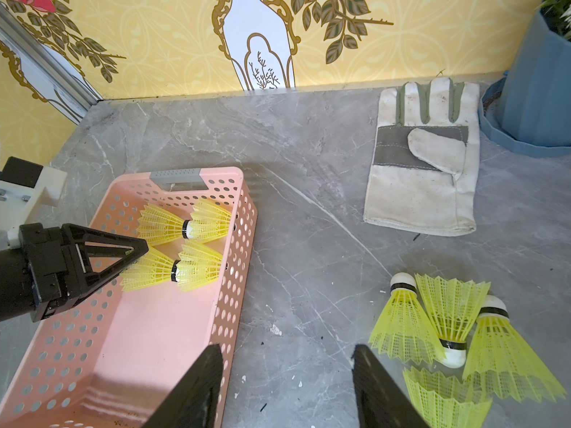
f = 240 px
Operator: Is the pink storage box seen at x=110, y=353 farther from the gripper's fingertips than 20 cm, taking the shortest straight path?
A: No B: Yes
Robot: B
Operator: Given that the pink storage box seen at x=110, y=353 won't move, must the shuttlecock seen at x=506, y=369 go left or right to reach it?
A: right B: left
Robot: B
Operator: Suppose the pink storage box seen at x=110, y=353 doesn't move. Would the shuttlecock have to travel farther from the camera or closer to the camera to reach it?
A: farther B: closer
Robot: A
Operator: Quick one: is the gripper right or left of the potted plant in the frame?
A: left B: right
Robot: A
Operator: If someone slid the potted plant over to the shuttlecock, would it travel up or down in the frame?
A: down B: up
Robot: A
